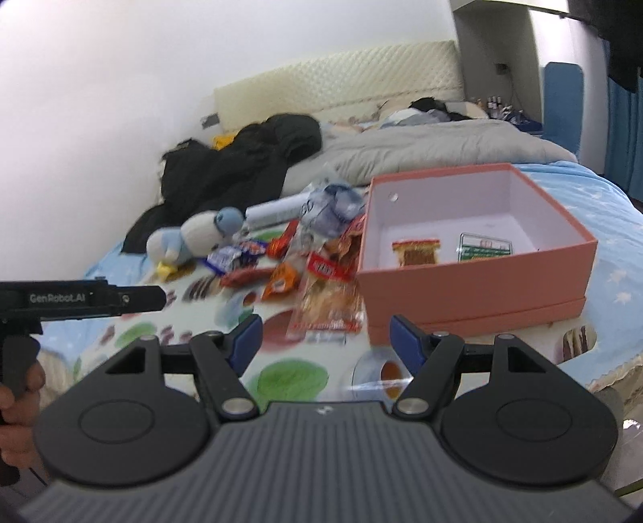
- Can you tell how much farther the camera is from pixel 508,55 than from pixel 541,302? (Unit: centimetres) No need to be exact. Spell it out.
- One hundred twenty centimetres
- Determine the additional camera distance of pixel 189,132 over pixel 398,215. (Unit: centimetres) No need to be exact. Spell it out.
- One hundred fifty-two centimetres
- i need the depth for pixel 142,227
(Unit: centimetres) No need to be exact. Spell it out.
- Eighty-eight centimetres
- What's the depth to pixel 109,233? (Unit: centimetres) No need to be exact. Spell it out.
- One hundred thirty-eight centimetres
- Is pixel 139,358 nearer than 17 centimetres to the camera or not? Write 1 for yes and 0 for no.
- 1
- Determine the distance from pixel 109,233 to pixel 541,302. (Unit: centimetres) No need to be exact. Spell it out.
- One hundred eighty-six centimetres
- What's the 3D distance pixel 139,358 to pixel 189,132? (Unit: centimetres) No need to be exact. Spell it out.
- Two hundred fifty-four centimetres
